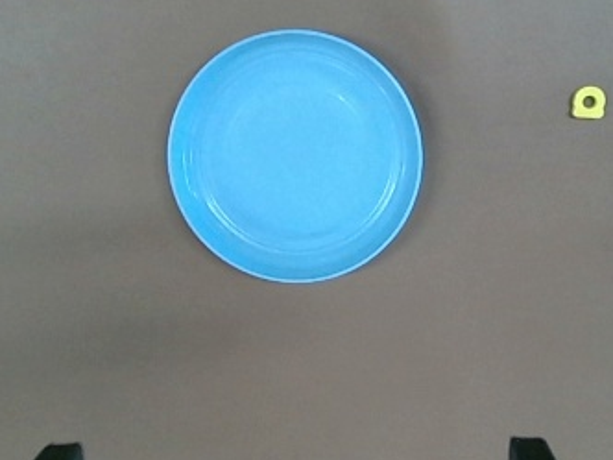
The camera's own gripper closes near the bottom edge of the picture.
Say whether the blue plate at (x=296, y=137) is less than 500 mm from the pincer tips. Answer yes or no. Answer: yes
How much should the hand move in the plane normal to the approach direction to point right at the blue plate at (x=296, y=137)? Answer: 30 mm to the left, then 63 mm up
